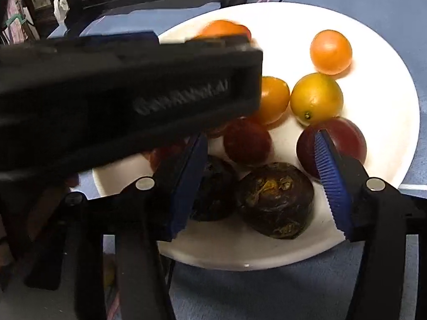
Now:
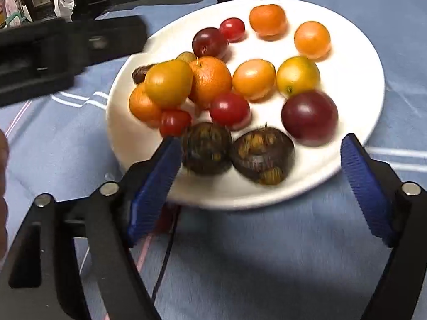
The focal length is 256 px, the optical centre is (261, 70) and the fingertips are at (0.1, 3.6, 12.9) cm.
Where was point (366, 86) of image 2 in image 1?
[395, 106]
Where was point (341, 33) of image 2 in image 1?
[362, 43]
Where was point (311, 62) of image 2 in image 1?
[332, 81]
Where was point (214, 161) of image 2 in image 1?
[216, 209]
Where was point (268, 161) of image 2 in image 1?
[283, 208]
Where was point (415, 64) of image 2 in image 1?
out of view
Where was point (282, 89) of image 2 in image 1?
[299, 115]
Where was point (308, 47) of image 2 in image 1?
[327, 62]
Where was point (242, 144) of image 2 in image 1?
[251, 186]
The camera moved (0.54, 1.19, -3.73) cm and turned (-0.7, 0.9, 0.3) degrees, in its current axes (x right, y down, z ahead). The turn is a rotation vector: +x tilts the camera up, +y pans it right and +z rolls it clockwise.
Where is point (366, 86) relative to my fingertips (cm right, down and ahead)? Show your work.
In image 1: (395, 106)
Lens distortion: too large to triangulate
Depth ≈ 20.1 cm
Right of the camera ≈ 8.7 cm
Down from the camera ≈ 1.3 cm
Offset = (right, down, depth) − fingertips = (8.7, 1.3, 20.1) − (0.1, 3.6, 12.9) = (8.6, -2.3, 7.2) cm
Between the fingers? no
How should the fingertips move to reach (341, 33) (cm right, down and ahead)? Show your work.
In image 1: (362, 43)
Lens distortion: too large to triangulate
Depth ≈ 25.6 cm
Right of the camera ≈ 8.3 cm
Down from the camera ≈ -3.8 cm
Offset = (right, down, depth) − fingertips = (8.3, -3.8, 25.6) − (0.1, 3.6, 12.9) = (8.2, -7.4, 12.7) cm
Between the fingers? no
